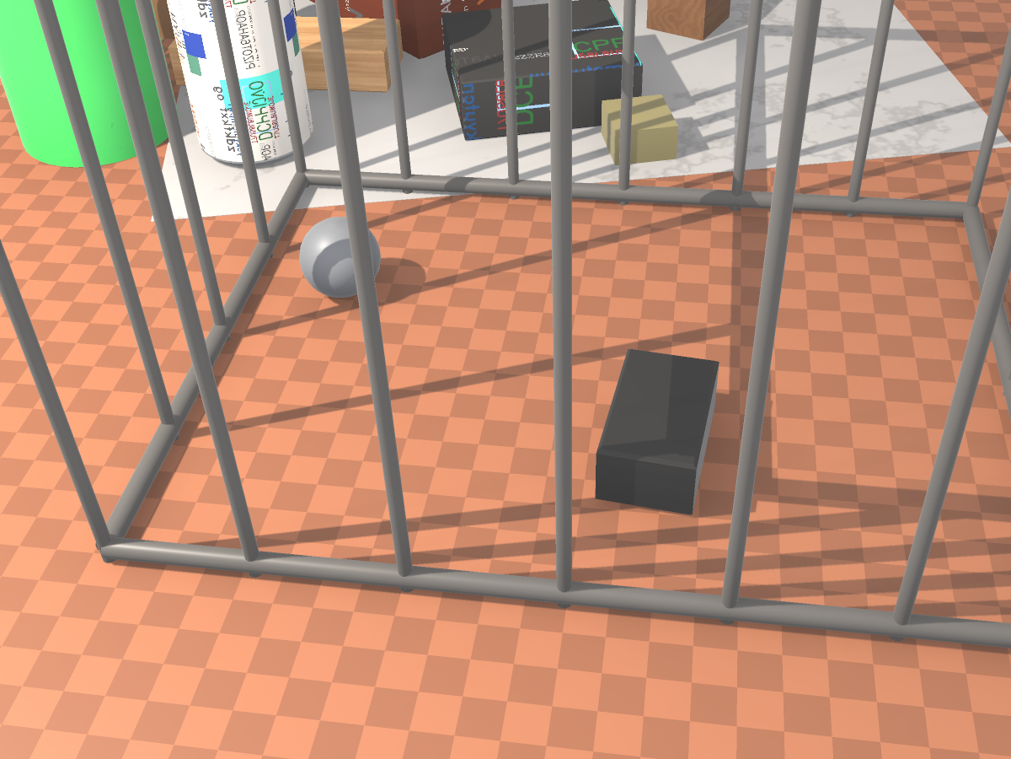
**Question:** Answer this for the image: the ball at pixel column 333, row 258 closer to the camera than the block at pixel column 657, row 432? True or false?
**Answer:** false

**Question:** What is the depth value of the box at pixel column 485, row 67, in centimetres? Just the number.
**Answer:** 55.4

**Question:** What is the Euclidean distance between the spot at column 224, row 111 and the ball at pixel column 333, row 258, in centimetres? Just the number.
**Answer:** 12.2

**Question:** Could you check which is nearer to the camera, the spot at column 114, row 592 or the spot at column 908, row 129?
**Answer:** spot at column 114, row 592

